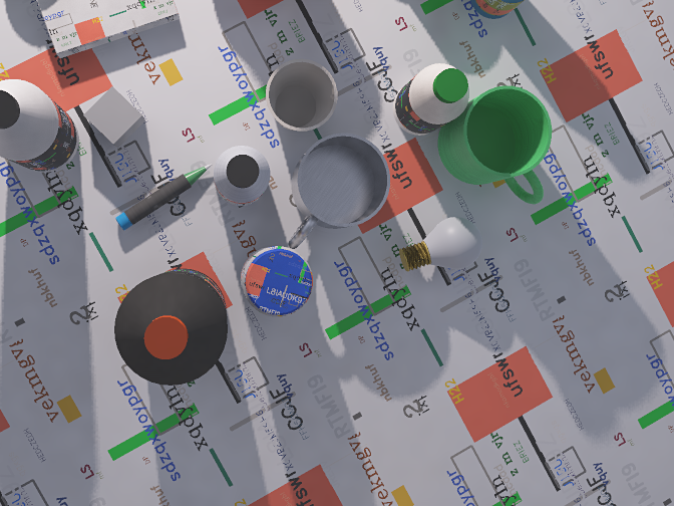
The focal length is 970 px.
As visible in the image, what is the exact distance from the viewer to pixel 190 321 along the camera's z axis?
0.719 meters

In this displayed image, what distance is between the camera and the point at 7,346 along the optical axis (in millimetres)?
975

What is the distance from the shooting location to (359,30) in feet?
3.336

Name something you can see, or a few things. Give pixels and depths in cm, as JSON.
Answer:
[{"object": "bulb", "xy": [445, 246], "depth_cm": 97.8}, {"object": "bottle", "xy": [172, 326], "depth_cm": 68.7}, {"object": "mug", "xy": [339, 184], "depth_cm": 101.0}, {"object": "cup", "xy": [301, 94], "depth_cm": 100.6}]

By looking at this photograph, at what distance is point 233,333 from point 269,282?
132mm

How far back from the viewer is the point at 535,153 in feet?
3.134

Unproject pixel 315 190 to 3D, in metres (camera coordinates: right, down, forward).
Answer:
(-0.022, -0.065, 1.007)

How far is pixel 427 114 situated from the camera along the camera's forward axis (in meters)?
0.915

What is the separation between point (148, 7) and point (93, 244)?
24.3 cm

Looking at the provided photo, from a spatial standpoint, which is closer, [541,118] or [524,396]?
[541,118]

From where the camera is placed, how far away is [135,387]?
99.0 cm

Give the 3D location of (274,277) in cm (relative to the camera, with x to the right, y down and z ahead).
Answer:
(-5.7, 2.3, 89.1)

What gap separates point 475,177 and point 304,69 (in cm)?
20.1

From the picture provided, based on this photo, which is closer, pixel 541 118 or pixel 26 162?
pixel 26 162

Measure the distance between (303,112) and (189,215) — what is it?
0.519 ft

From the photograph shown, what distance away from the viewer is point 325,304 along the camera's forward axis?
1.013 m

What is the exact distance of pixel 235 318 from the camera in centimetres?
100.2
